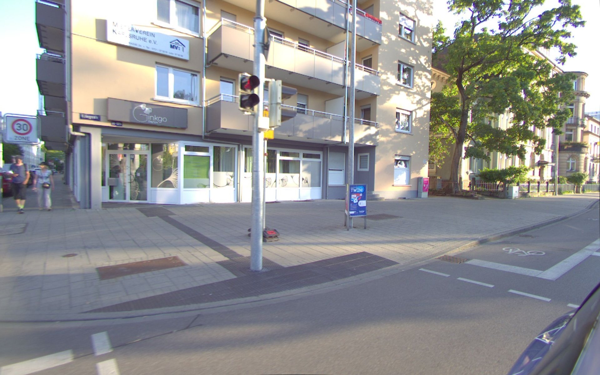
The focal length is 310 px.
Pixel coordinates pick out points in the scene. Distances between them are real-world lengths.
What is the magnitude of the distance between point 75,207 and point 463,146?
22.9 m

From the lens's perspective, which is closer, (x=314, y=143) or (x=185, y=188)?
(x=185, y=188)

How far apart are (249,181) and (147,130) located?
483 centimetres

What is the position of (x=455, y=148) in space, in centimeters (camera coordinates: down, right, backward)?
(-298, 1380, -2687)

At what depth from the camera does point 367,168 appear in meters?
18.2

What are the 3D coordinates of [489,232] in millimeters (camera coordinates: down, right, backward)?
(1298, 5398, -8664)

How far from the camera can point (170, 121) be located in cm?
1205

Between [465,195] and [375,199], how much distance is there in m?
8.92

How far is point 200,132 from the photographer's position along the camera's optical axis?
1297 cm

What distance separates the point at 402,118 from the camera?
19336 mm

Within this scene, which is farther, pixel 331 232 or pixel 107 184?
pixel 107 184

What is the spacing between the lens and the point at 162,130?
12089mm

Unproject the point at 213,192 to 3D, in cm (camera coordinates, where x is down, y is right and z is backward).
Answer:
(36, -365, -1366)

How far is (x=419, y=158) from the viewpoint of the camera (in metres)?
20.3

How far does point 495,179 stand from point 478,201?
7.83m

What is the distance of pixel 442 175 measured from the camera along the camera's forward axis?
78.5ft

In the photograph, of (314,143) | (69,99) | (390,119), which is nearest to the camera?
(69,99)

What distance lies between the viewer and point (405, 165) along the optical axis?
1969cm

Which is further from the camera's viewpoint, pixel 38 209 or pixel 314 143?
pixel 314 143

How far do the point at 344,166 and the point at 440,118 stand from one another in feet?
34.7

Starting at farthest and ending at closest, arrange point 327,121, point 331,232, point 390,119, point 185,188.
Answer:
point 390,119 > point 327,121 > point 185,188 > point 331,232

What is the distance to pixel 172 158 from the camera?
15080 millimetres

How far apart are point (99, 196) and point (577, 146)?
56588 millimetres
